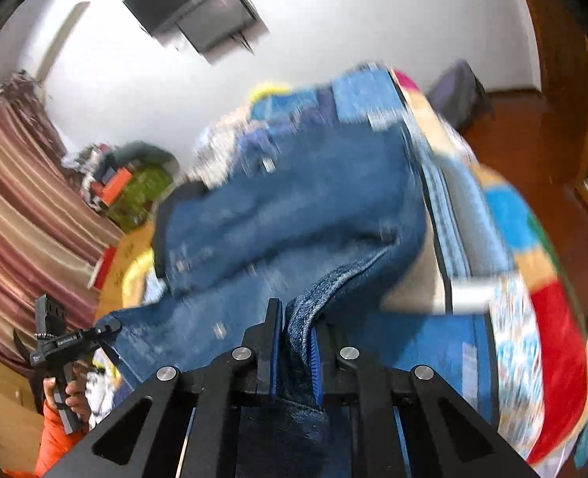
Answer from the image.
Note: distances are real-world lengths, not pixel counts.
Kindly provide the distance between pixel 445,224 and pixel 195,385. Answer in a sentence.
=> It comes to 255 mm.
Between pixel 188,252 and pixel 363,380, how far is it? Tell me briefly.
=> Around 419 mm.
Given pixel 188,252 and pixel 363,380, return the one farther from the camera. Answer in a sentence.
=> Pixel 188,252 lies farther out.
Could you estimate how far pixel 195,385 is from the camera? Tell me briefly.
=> Estimated at 63 mm.
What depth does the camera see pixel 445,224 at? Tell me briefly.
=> Maybe 218 mm.
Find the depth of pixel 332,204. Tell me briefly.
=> 277 mm.
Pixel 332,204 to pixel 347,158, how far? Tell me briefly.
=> Close to 83 mm.
